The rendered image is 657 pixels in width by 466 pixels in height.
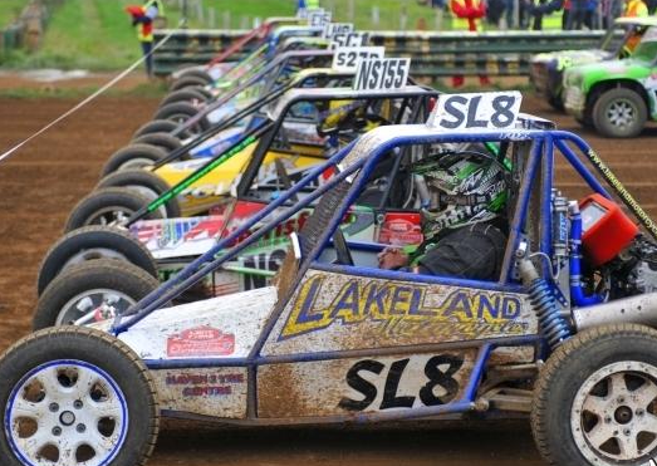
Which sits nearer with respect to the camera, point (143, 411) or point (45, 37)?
point (143, 411)

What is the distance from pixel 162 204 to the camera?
382 inches

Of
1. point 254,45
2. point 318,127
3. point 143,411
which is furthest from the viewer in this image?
point 254,45

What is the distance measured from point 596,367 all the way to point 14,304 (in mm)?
5511

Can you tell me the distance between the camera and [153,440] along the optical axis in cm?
599

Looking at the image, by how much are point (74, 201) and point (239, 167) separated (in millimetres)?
4583

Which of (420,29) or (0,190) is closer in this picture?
(0,190)

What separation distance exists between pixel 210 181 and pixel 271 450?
4173 millimetres

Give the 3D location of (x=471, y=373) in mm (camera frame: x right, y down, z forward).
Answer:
(603, 592, 6263)

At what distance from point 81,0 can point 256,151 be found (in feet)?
112

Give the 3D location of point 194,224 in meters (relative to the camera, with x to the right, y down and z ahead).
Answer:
(-0.85, -0.06, 9.45)

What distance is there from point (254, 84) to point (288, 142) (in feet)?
12.8

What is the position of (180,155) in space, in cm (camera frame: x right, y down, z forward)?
(-112, -59, 1129)

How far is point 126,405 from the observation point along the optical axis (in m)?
5.97

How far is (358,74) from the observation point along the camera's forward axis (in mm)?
9375

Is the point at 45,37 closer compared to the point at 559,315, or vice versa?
the point at 559,315

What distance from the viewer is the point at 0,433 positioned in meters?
5.98

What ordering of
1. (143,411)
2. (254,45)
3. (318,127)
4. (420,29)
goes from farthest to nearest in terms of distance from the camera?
(420,29) → (254,45) → (318,127) → (143,411)

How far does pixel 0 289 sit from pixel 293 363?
5.12 metres

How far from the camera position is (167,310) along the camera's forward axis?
6604 millimetres

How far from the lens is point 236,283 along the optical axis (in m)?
8.54

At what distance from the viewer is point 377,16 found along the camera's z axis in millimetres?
30201

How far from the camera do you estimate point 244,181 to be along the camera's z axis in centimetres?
941
